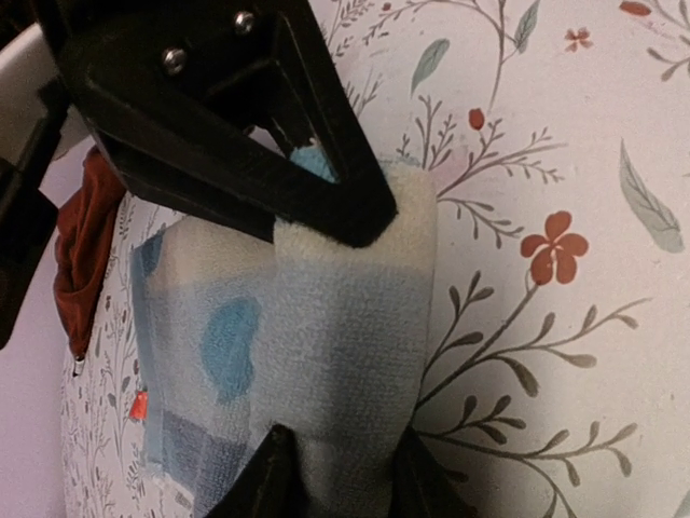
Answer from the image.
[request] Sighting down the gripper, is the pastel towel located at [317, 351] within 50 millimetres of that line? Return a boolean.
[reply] true
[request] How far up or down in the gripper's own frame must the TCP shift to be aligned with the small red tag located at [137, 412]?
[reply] down 95 millimetres
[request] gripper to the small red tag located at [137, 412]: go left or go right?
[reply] left
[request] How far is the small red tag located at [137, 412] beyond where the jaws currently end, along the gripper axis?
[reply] 75 millimetres
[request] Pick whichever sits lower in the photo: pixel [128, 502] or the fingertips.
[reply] pixel [128, 502]
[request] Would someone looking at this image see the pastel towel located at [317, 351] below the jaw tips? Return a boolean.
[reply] false
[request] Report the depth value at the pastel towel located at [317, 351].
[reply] 84 millimetres
